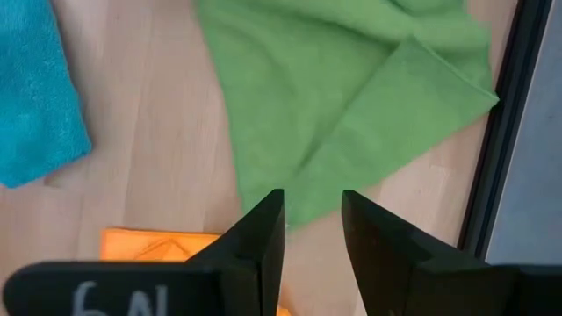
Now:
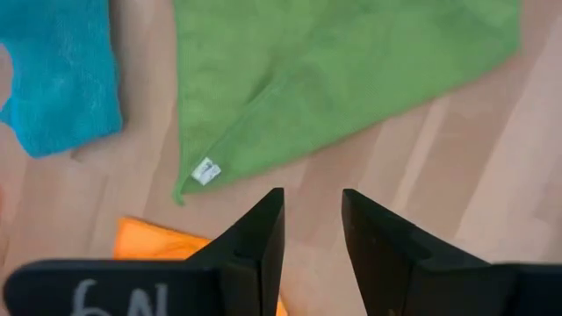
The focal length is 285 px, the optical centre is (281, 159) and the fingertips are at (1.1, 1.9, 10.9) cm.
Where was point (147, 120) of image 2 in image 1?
[114, 140]
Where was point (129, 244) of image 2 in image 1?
[114, 251]
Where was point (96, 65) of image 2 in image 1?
[59, 97]
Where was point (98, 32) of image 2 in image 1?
[57, 67]
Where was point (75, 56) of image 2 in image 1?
[38, 92]
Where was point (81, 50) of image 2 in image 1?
[43, 86]
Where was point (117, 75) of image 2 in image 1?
[80, 104]
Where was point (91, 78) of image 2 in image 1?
[56, 109]
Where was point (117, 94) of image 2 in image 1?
[82, 119]
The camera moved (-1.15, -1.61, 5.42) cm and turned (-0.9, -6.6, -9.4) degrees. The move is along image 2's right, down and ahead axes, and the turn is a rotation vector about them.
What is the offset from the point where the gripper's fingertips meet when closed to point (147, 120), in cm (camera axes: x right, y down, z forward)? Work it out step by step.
Same point in image 1: (114, 140)
Lens distortion: small, but the shift is too small to rely on once the turn is undone
Depth by eye ≈ 27.5 cm
Right of the camera = (x − centre x) × depth ÷ focal length = (147 − 281) × 27.5 ÷ 285 = -12.9 cm
Down from the camera = (y − centre y) × depth ÷ focal length = (120 − 159) × 27.5 ÷ 285 = -3.8 cm
Offset = (right, down, depth) − fingertips = (-12.9, -3.8, 27.5) − (1.1, 1.9, 10.9) = (-14.0, -5.7, 16.6) cm
If I closed now, would that point be between the fingertips? no
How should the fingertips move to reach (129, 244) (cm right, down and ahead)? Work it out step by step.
Same point in image 1: (114, 251)
Lens distortion: small
Without the rotation = (114, 251) rotated by (0.9, 6.6, 9.4) degrees = (145, 217)
Parallax in y = 217 − 244 = -27 px
Pixels from centre = 217 − 159 = 58 px
Depth = (focal length × move down − pixels from centre × move ahead) ÷ parallax = (285 × (-1.61) − 58 × 5.42) ÷ (-27) = (-458.85 − 314.36) ÷ (-27) = -773.21 ÷ (-27) = 28.6 cm
Right of the camera ≈ -15.4 cm
Down from the camera ≈ 8.7 cm
Offset = (right, down, depth) − fingertips = (-15.4, 8.7, 28.6) − (1.1, 1.9, 10.9) = (-16.5, 6.8, 17.7) cm
If I closed now, would that point be between the fingertips? no
